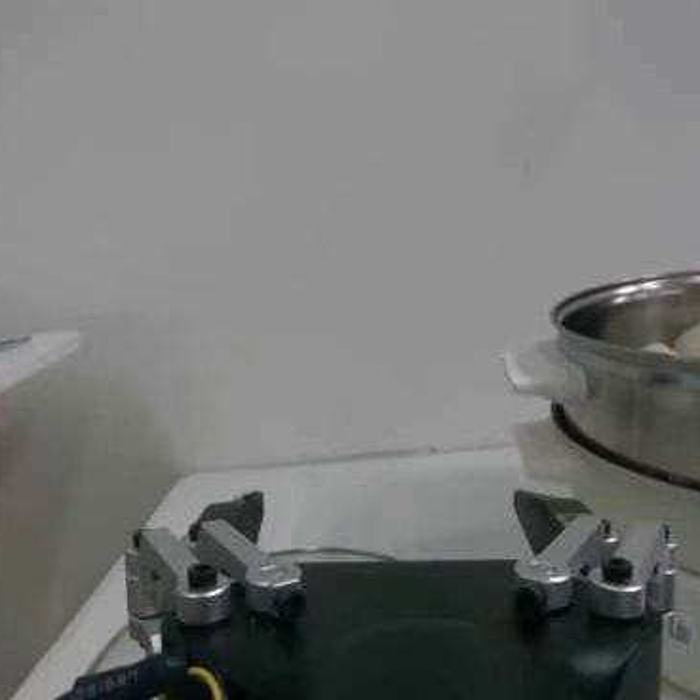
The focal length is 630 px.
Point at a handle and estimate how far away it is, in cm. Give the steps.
Location: (544, 375)
Endpoints: (513, 388), (576, 366)
Apparent span = sqrt((576 - 513)^2 + (388 - 366)^2) = 67 px
Real span: about 4.1 cm
Depth = focal length * real span / apparent span = 630 * 4.1 / 67 = 38.6 cm
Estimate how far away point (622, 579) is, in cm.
15.8
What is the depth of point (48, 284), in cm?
75.0
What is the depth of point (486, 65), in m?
0.658
